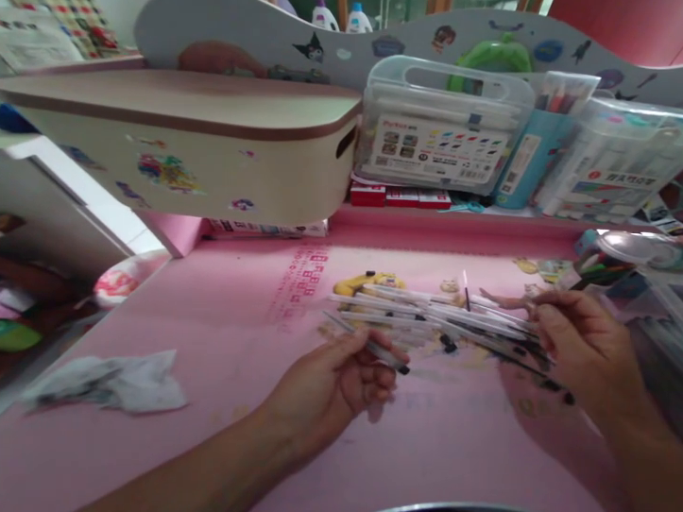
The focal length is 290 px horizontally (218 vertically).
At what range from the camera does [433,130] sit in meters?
0.26

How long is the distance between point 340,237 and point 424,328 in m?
0.24

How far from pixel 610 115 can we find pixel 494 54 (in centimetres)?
14.0

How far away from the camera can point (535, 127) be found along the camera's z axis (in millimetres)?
233

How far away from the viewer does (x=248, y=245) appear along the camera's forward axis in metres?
0.51

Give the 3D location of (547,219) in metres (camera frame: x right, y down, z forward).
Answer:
(0.244, -0.055, 0.303)

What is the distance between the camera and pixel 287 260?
0.48 m

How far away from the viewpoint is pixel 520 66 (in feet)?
0.75

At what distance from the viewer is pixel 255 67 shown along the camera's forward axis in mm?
314

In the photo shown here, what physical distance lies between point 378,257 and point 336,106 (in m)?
0.29

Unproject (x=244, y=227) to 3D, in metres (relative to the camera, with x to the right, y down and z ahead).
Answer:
(-0.152, -0.066, 0.528)

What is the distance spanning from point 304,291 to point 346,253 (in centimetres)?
10.0

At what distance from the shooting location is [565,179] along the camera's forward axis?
247mm

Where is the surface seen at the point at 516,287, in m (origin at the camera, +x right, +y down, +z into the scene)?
(0.253, 0.065, 0.398)

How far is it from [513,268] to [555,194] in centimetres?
19.8

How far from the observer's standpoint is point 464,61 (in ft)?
0.80

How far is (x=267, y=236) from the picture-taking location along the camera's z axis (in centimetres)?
51.7

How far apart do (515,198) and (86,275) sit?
1586mm

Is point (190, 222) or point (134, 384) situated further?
point (190, 222)
